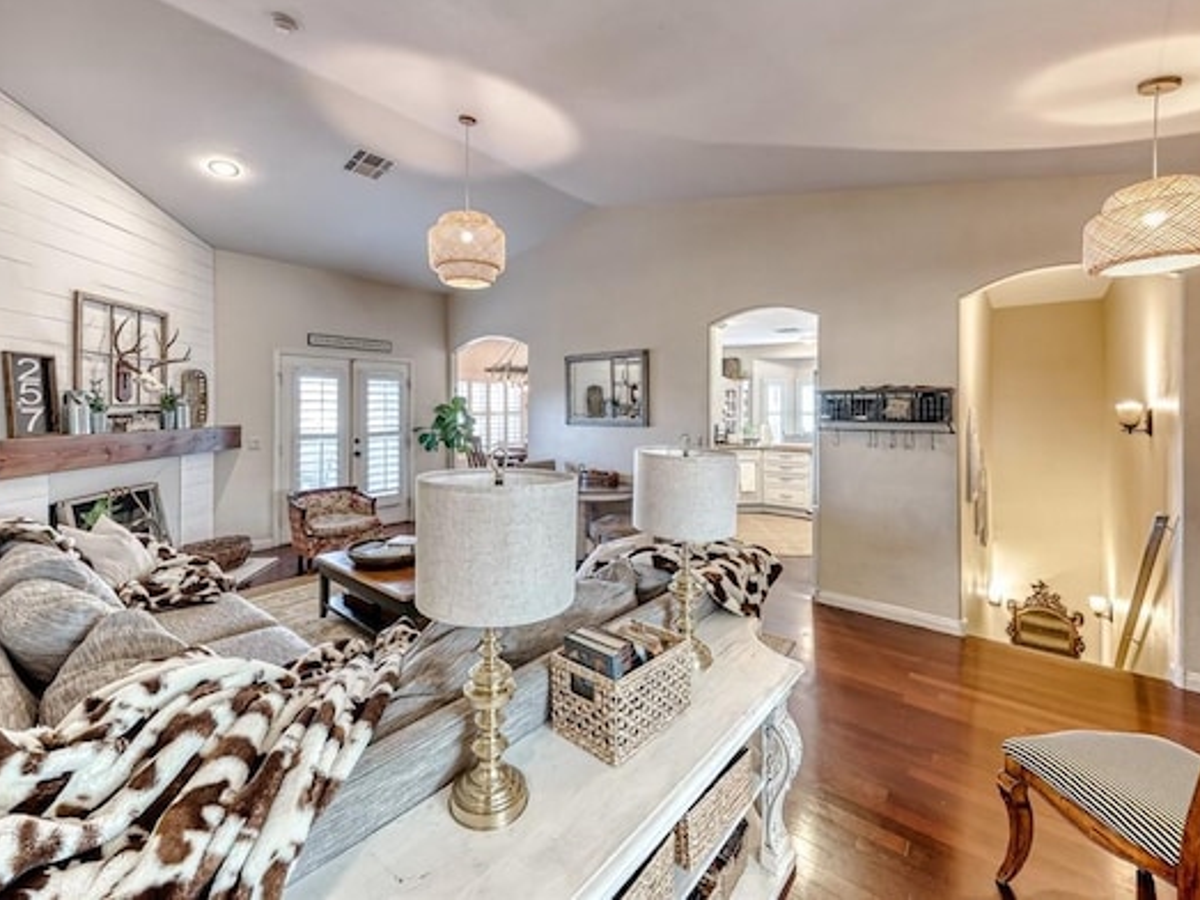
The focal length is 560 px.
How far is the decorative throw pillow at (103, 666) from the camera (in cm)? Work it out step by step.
Opposite edges: (38, 723), (185, 642)
Physical size ≈ 38.0 cm
Size in the image = sqrt((185 - 38)^2 + (723 - 642)^2) = 168 px
Distance from the camera = focal length * physical size / size in the image = 560 * 38.0 / 168 = 126.7 cm
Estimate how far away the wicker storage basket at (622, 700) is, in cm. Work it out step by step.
Opposite edges: (548, 693), (693, 693)
Physical size ≈ 30.9 cm
Size in the image = 693 - 548 = 145 px
Distance from the camera = focal length * physical size / size in the image = 560 * 30.9 / 145 = 119.3 cm
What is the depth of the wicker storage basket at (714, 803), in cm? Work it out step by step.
Opposite edges: (754, 770), (677, 858)
Physical size ≈ 28.3 cm
Size in the image = sqrt((754 - 677)^2 + (858 - 770)^2) = 117 px
Distance from the camera = focal length * physical size / size in the image = 560 * 28.3 / 117 = 135.5 cm
